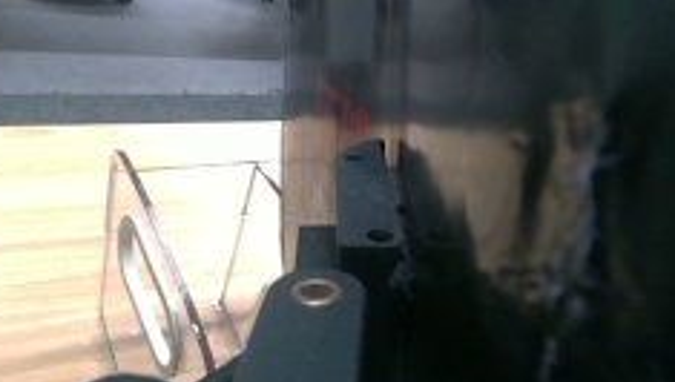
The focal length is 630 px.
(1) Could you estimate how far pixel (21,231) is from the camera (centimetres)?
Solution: 42.8 centimetres
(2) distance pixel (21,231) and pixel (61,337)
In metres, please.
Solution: 0.095 metres
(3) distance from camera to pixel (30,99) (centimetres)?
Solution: 151.7 centimetres
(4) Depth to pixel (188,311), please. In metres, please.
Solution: 0.244 metres
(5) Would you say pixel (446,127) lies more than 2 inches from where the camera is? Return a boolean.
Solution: true
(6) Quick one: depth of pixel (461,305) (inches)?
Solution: 3.2 inches
